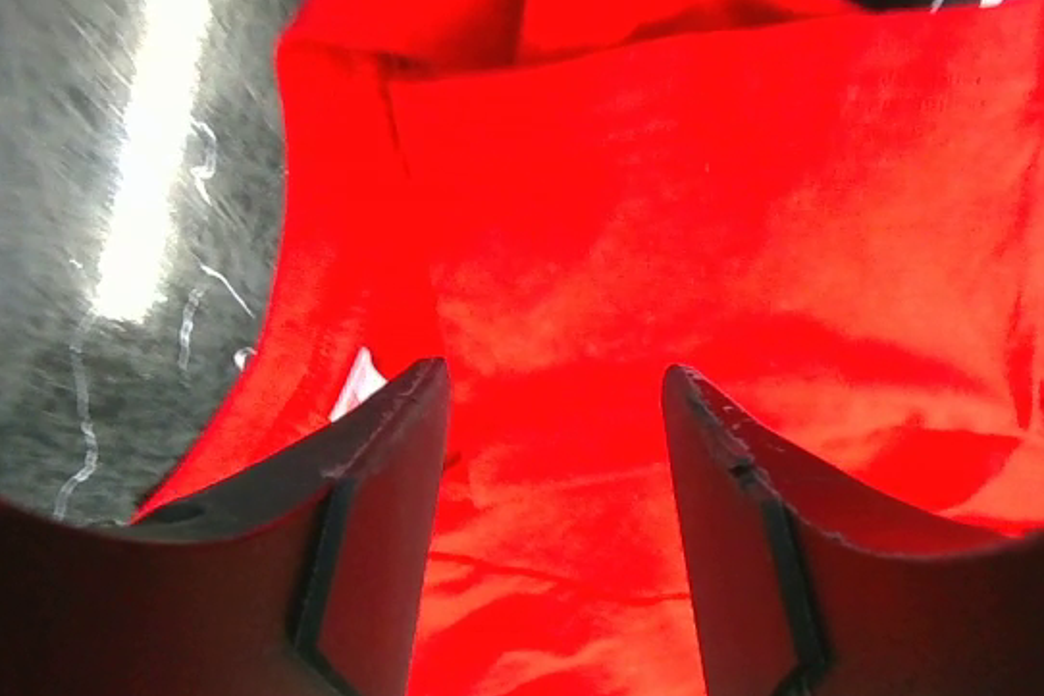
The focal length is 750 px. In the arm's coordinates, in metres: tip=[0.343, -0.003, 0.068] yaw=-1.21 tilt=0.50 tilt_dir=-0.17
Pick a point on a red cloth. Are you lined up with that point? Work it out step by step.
Red cloth: pixel (603, 151)
Going straight down, the gripper lands at: (508, 286)
Error right in the image ≈ 0.022 m
Error up in the image ≈ 0.036 m
Image right, in the arm's axes = (cos(yaw), sin(yaw)) = (cos(-1.21), sin(-1.21)) = (0.353, -0.936)
Image up, in the arm's axes = (-sin(yaw), cos(yaw)) = (0.936, 0.353)
Move = error right × image right + error up × image up = 0.022 × (0.353, -0.936) + 0.036 × (0.936, 0.353) = (0.041, -0.008) m
New position = tip + move = (0.343, -0.003) + (0.041, -0.008) = (0.384, -0.011) m
Distance to move = √(0.041² + (-0.008)²) = 0.042 m
Lined up (within 0.02 m)? 0.042 ≥ 0.02, so no
